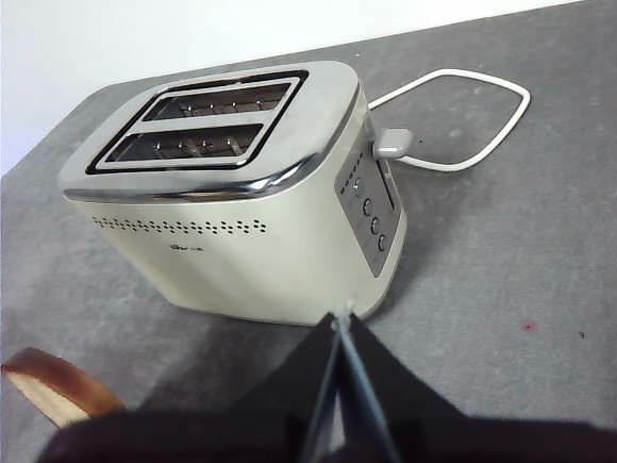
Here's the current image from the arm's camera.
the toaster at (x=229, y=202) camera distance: 308 millimeters
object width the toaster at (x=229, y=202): 279 millimeters
